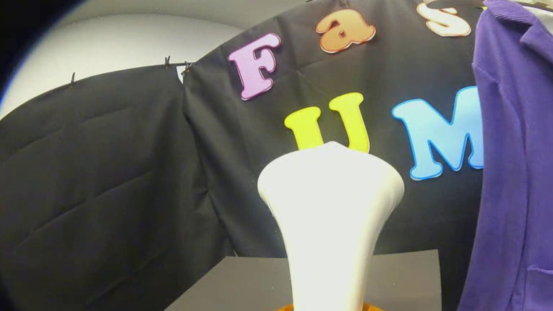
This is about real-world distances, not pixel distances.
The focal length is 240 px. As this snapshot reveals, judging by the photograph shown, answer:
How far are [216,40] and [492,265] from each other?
8.195 feet

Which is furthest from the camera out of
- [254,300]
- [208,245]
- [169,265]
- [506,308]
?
[208,245]

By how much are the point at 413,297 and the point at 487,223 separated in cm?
15.7

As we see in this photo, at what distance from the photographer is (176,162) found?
3.519 feet

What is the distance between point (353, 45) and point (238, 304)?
38.50 inches

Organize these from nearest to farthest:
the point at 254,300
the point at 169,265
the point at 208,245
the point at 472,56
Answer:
the point at 254,300 < the point at 472,56 < the point at 169,265 < the point at 208,245

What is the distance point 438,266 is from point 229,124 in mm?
987

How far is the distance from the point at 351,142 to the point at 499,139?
65.2 centimetres

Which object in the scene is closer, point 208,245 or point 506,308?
point 506,308

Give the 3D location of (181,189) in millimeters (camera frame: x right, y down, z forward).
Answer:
(-454, 157, 1047)

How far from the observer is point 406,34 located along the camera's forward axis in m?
0.67

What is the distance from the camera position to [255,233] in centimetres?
103.5

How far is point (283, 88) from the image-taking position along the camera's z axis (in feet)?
3.06

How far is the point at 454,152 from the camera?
604mm

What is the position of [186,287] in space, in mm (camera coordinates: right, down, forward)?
(-451, 643, 867)

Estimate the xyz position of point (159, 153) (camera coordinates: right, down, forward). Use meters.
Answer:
(-0.555, -0.038, 1.031)

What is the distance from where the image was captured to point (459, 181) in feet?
1.96

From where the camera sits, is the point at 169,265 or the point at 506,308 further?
the point at 169,265

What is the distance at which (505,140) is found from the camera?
16.6 centimetres

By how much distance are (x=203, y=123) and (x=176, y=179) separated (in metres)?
0.32

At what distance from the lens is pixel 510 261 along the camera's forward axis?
146mm

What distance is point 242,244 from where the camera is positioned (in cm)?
105.0

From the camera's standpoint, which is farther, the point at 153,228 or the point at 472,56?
the point at 153,228
